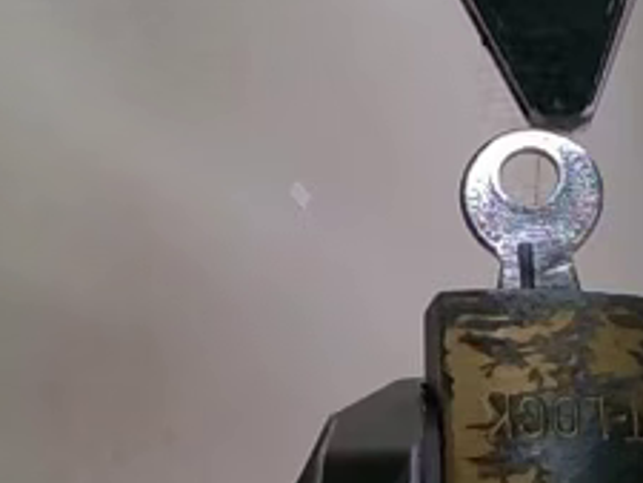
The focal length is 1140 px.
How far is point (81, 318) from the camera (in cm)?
18.4
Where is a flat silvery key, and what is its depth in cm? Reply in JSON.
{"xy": [530, 207], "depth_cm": 10.9}
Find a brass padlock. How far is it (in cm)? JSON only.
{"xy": [572, 430], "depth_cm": 9.3}
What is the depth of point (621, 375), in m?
0.095
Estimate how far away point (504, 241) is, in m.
0.109
